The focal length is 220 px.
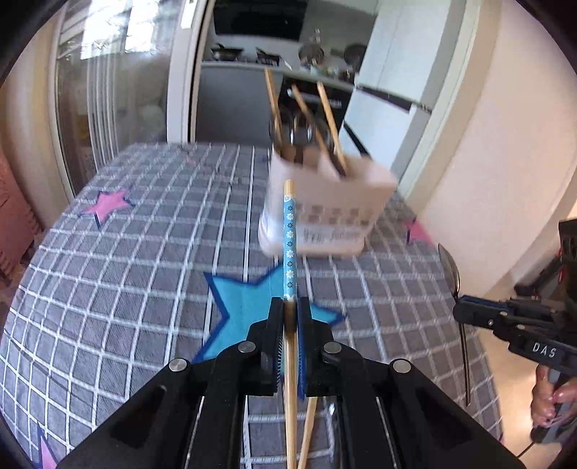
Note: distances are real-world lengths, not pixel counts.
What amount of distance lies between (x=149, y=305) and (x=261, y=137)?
6.393ft

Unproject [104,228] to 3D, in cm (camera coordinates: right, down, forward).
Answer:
(-28.9, -2.8, 25.5)

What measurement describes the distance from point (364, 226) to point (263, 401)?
0.787 ft

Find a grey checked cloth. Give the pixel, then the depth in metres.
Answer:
[126,274], 0.220 metres

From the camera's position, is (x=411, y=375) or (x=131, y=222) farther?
(x=131, y=222)

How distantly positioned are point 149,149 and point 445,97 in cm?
76.5

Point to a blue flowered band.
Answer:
[289,249]

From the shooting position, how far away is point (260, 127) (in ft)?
5.793

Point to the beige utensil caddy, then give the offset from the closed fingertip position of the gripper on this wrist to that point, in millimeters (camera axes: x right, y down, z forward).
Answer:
(325, 213), offset (40, -73, 124)

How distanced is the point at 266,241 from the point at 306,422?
0.709 ft

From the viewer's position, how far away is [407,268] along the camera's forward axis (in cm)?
33.5

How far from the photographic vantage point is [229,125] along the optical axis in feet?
5.722

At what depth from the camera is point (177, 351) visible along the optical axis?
0.180m

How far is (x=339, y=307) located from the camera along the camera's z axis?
259 millimetres

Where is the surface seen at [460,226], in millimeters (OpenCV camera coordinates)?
(439, -53, 453)

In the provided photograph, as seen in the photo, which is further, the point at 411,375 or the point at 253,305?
the point at 253,305

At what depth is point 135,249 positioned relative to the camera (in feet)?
0.812

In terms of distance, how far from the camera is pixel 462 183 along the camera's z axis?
42.9 centimetres

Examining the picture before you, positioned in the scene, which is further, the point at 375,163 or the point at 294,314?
the point at 375,163

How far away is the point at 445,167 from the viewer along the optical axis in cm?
46.1
